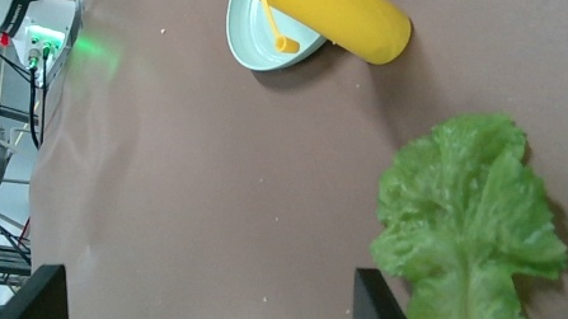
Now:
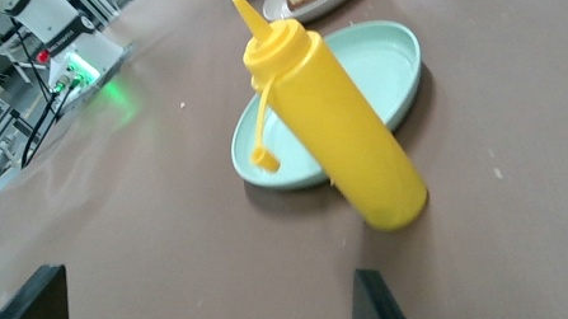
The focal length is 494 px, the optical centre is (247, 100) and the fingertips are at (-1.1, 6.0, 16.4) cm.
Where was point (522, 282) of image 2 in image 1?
[504, 59]
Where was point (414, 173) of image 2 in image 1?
[395, 9]
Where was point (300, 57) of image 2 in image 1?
out of view
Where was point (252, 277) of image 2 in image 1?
[295, 143]
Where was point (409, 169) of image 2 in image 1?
[390, 7]
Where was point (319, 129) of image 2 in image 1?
[312, 4]
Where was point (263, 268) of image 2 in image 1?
[301, 132]
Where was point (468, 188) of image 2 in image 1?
[440, 4]
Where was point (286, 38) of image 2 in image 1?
out of view
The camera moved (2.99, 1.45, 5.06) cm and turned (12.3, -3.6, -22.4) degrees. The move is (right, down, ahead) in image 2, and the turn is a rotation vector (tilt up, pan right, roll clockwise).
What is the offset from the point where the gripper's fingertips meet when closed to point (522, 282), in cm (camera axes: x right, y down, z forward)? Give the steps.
Same point in image 1: (504, 59)
Lens distortion: small
Without the rotation = (504, 59) rotated by (-12.3, 3.6, 22.4) degrees = (527, 278)
Parallax in x = 527 − 522 = 5 px, too small to triangulate
Depth by eye ≈ 24.2 cm
Right of the camera ≈ 13.7 cm
Down from the camera ≈ 9.1 cm
Offset = (right, down, depth) − fingertips = (13.7, 9.1, 24.2) − (-1.1, 6.0, 16.4) = (14.8, 3.1, 7.8) cm
Between the fingers? no
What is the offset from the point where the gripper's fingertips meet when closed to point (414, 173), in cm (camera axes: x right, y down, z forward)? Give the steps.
Same point in image 1: (395, 9)
Lens distortion: small
Without the rotation = (395, 9) rotated by (-12.3, 3.6, 22.4) degrees = (432, 183)
Parallax in x = 432 − 414 = 18 px
Pixels from centre = 432 − 247 = 185 px
Depth = (focal length × move right − pixels from centre × move ahead) ÷ parallax = (494 × 2.99 − 185 × 5.06) ÷ 18 = (1477.06 − 936.1) ÷ 18 = 540.96 ÷ 18 = 30.1 cm
Right of the camera = (x − centre x) × depth ÷ focal length = (414 − 247) × 30.1 ÷ 494 = 10.2 cm
Down from the camera = (y − centre y) × depth ÷ focal length = (173 − 100) × 30.1 ÷ 494 = 4.4 cm
Offset = (right, down, depth) − fingertips = (10.2, 4.4, 30.1) − (-1.1, 6.0, 16.4) = (11.3, -1.6, 13.7) cm
Between the fingers? no
